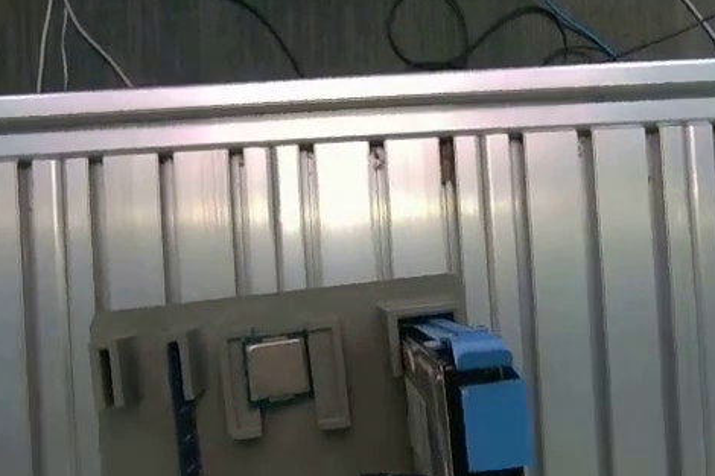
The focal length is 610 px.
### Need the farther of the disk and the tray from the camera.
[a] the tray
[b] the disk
a

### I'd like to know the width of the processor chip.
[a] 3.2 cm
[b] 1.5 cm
a

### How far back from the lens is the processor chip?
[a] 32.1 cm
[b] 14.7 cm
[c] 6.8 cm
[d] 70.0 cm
a

